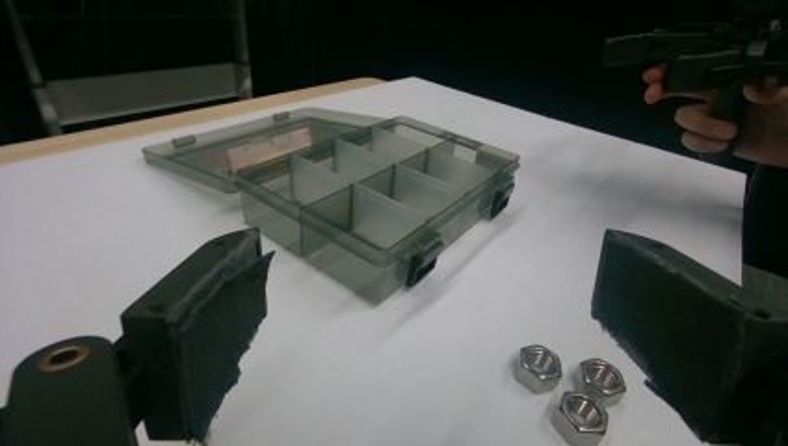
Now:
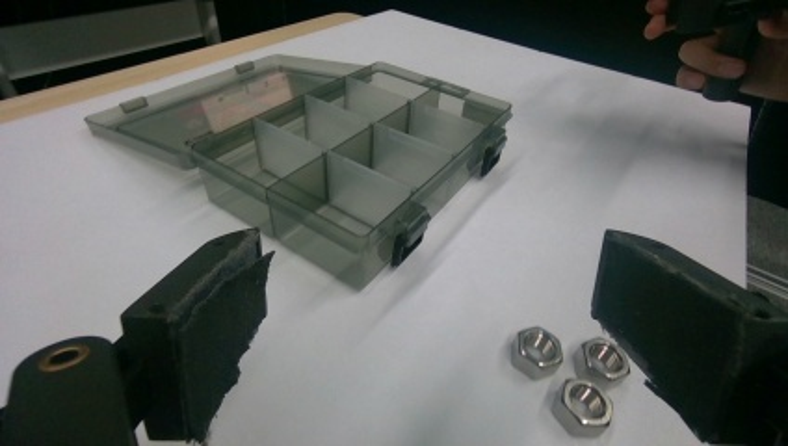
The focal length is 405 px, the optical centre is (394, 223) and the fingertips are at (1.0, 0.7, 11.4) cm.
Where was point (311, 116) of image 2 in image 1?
[339, 155]
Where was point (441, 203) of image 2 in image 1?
[453, 238]
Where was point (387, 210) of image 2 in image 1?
[404, 233]
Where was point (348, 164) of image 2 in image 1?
[372, 194]
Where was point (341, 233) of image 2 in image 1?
[365, 248]
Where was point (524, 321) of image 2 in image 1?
[527, 341]
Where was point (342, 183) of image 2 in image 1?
[365, 211]
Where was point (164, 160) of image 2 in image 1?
[209, 185]
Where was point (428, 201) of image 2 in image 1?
[442, 231]
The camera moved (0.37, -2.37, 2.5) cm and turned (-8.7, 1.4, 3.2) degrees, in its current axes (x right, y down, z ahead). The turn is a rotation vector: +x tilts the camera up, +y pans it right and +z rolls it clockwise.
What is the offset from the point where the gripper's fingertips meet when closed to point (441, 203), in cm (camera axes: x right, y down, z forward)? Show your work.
Match in image 1: (453, 238)
Lens distortion: small
Without the rotation = (453, 238) rotated by (8.7, -1.4, -3.2) degrees = (442, 173)
Parallax in y = 173 - 203 = -30 px
Pixels from centre = 173 - 223 = -50 px
Depth = (focal length * move down - pixels from centre * move ahead) / parallax = (405 * (-2.37) - (-50) * 2.5) / (-30) = (-959.85 - (-125)) / (-30) = -834.85 / (-30) = 27.8 cm
Right of the camera = (x - centre x) * depth / focal length = (441 - 394) * 27.8 / 405 = 3.2 cm
Down from the camera = (y - centre y) * depth / focal length = (203 - 223) * 27.8 / 405 = -1.4 cm
Offset = (right, down, depth) - fingertips = (3.2, -1.4, 27.8) - (1.0, 0.7, 11.4) = (2.2, -2.1, 16.4) cm
Between the fingers? no
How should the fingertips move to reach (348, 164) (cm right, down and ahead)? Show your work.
Match in image 1: (372, 194)
Lens distortion: small
Without the rotation = (372, 194) rotated by (8.7, -1.4, -3.2) degrees = (358, 133)
Parallax in y = 133 - 164 = -31 px
Pixels from centre = 133 - 223 = -90 px
Depth = (focal length * move down - pixels from centre * move ahead) / parallax = (405 * (-2.37) - (-90) * 2.5) / (-31) = (-959.85 - (-225)) / (-31) = -734.85 / (-31) = 23.7 cm
Right of the camera = (x - centre x) * depth / focal length = (348 - 394) * 23.7 / 405 = -2.7 cm
Down from the camera = (y - centre y) * depth / focal length = (164 - 223) * 23.7 / 405 = -3.5 cm
Offset = (right, down, depth) - fingertips = (-2.7, -3.5, 23.7) - (1.0, 0.7, 11.4) = (-3.7, -4.2, 12.3) cm
Between the fingers? no
